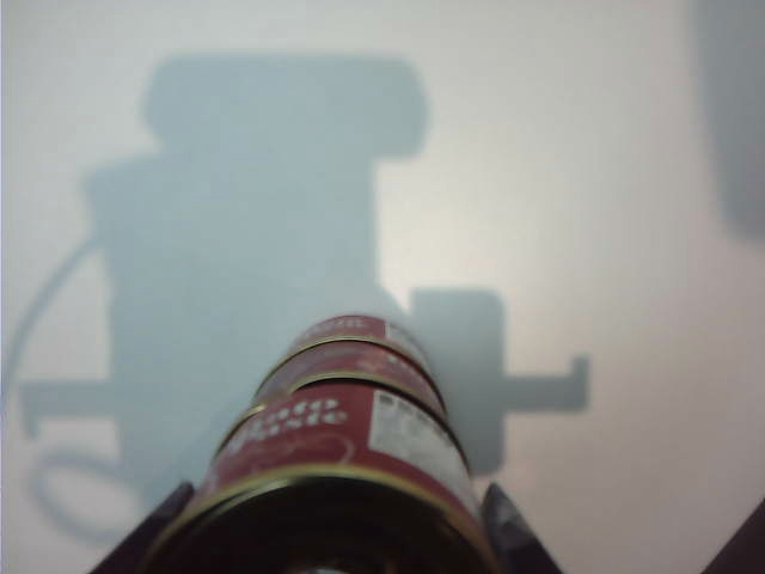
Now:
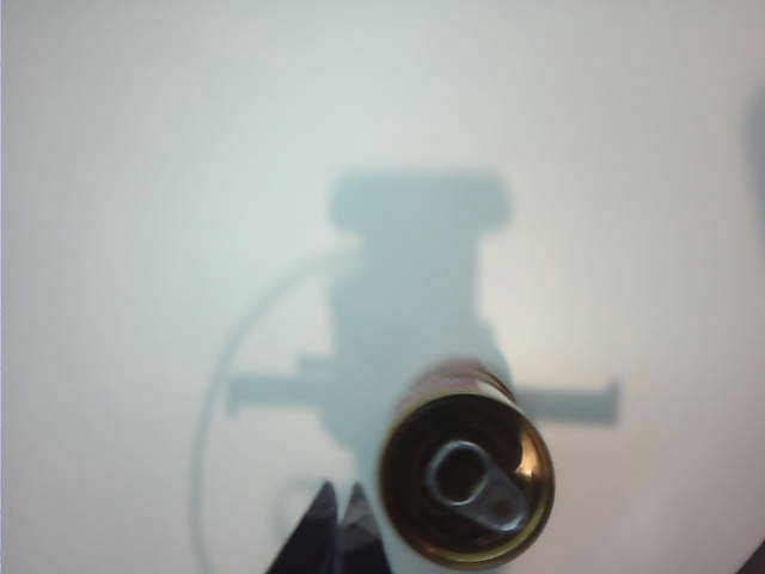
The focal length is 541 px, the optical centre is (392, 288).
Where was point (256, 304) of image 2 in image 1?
[22, 261]
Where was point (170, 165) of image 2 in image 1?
out of view
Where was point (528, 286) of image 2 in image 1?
[456, 220]
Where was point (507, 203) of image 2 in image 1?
[423, 91]
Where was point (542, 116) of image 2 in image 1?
out of view
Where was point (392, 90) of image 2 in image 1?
out of view
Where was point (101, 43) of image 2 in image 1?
out of view
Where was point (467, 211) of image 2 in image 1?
[362, 103]
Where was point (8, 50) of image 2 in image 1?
out of view
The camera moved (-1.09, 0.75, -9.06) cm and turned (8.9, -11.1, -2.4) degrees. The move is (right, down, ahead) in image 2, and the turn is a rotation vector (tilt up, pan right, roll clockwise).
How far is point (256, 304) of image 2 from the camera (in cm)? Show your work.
In image 1: (22, 261)
Lens distortion: small
Without the rotation = (22, 261) rotated by (-8.9, 11.1, 2.4) degrees = (158, 332)
Disparity in x = 158 - 256 = -98 px
Pixels from centre = 158 - 392 = -234 px
Depth = (focal length · move right - pixels from centre · move ahead) / disparity = (541 · (-1.09) - (-234) · (-9.06)) / (-98) = (-589.69 - 2120.04) / (-98) = -2709.73 / (-98) = 27.7 cm
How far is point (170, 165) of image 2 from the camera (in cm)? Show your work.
In image 1: out of view, so can't triangulate
Depth by eye ≈ 28.4 cm
